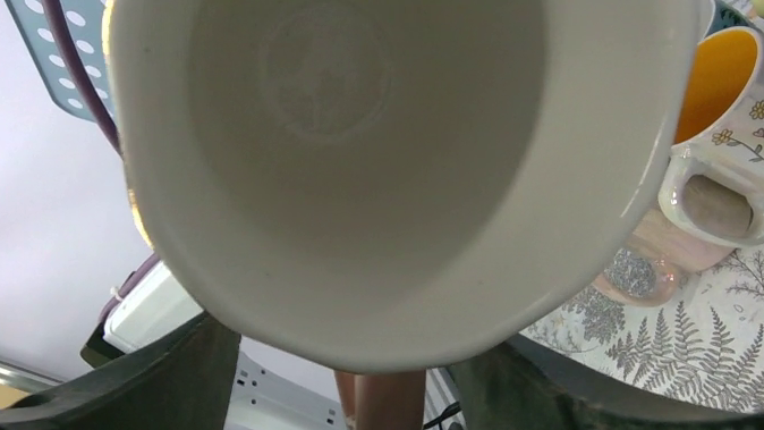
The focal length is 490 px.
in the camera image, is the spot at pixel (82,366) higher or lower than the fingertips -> lower
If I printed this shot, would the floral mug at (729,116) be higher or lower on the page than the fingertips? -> higher
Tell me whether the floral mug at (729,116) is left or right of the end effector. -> right
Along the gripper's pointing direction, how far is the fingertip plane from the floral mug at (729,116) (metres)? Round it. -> approximately 0.17 m
